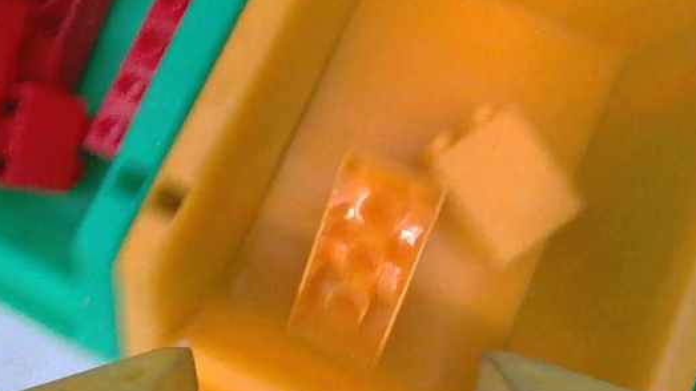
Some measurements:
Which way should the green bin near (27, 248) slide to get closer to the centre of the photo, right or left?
Right.

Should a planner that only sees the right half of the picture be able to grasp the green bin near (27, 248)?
No.

